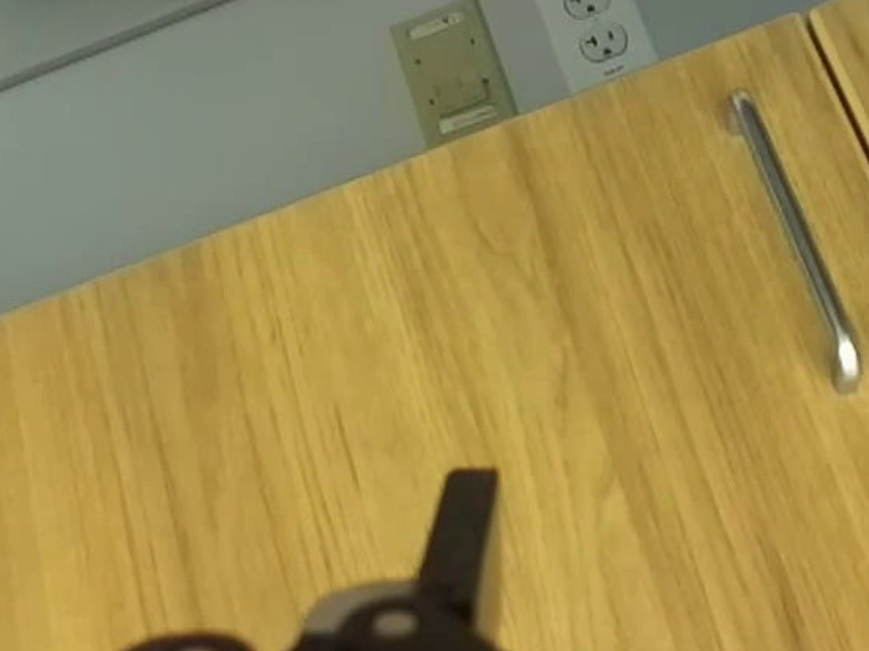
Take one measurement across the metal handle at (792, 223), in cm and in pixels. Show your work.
Real span: about 10.6 cm
Edges: (741, 90), (855, 388)
Apparent span = sqrt((855 - 741)^2 + (388 - 90)^2) = 319 px
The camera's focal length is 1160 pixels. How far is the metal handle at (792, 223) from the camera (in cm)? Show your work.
Depth = focal length * real span / apparent span = 1160 * 10.6 / 319 = 38.5 cm
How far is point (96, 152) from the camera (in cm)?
87.5
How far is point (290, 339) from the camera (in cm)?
41.6
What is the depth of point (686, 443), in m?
0.382
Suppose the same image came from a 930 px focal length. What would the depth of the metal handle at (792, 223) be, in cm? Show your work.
Depth = focal length * real span / apparent span = 930 * 10.6 / 319 = 30.9 cm
